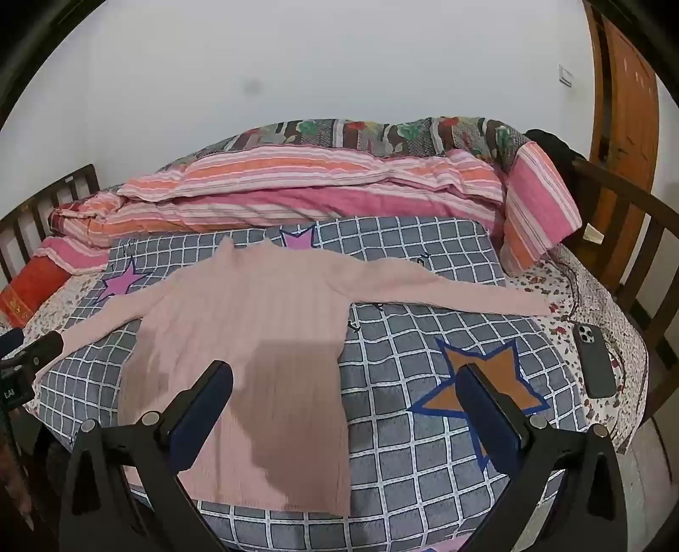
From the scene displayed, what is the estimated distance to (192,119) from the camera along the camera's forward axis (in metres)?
0.634

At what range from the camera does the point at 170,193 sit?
0.528 m

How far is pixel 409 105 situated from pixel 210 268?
67.1 cm

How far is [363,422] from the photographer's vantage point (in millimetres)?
256

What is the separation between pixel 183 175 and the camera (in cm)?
56.6

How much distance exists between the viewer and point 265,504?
188 millimetres

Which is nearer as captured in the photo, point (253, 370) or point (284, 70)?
point (253, 370)

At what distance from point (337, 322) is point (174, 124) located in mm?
908

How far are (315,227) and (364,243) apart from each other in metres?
0.113

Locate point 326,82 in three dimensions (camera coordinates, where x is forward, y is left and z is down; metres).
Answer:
(0.569, 0.051, -0.586)

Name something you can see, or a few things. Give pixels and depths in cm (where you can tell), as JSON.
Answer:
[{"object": "orange star", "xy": [501, 374], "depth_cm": 28.3}, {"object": "dark phone", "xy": [594, 361]}, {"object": "floral sheet", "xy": [565, 314], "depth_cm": 36.0}]

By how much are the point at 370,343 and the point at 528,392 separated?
0.227 meters

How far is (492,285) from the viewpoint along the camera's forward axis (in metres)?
0.450

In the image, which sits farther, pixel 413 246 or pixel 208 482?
pixel 413 246

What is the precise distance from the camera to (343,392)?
11.11 inches

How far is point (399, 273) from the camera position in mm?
436

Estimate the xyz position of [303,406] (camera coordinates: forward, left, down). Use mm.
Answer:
(261, 44, 127)

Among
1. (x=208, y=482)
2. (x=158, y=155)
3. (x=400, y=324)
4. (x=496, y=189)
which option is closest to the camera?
(x=208, y=482)
